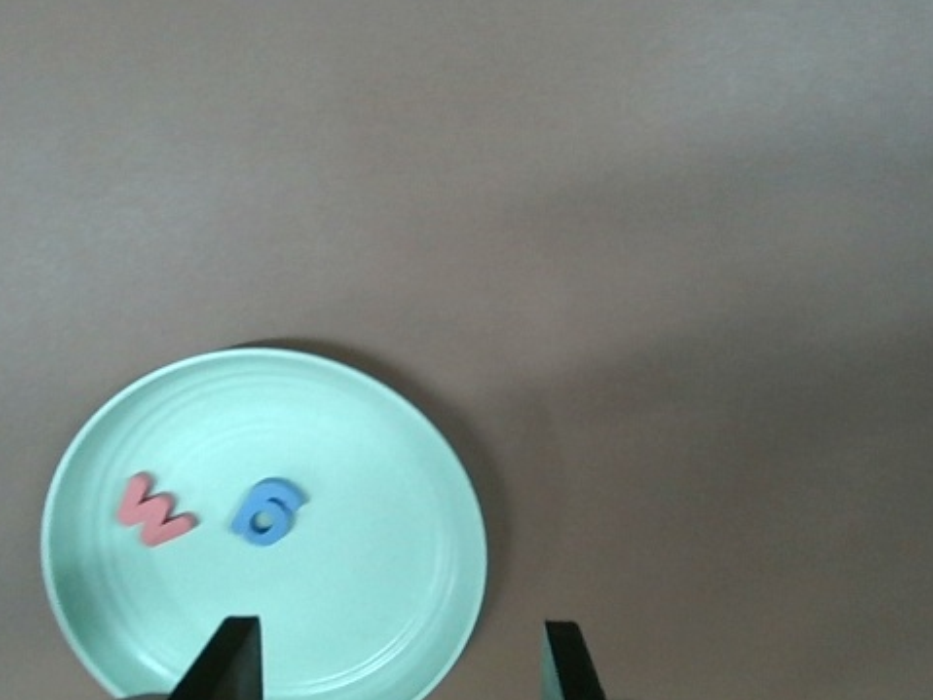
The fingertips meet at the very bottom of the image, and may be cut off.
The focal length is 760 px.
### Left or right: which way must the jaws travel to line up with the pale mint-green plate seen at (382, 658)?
Left.

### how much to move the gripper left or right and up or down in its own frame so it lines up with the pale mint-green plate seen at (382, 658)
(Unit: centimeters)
Left: 2.3 cm; down: 8.8 cm.

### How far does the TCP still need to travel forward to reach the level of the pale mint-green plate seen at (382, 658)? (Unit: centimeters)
20.4 cm.

